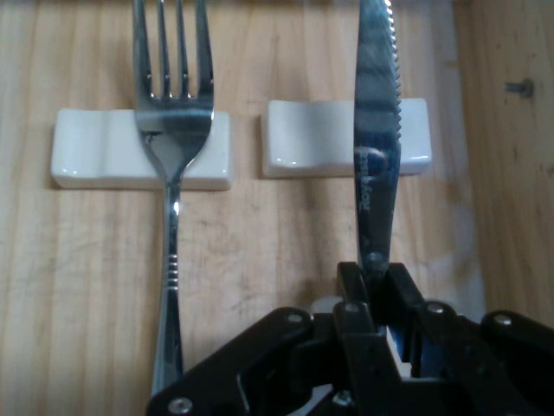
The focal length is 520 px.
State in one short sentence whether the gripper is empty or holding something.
The gripper is holding a knife.

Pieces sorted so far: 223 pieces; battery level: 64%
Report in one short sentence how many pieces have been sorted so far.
So far, 223 pieces have been sorted.

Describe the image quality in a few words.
Slightly soft and hazy.

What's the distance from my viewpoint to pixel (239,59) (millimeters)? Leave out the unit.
253

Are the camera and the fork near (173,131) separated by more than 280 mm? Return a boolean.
false

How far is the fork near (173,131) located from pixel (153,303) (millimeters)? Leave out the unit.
73

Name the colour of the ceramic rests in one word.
White

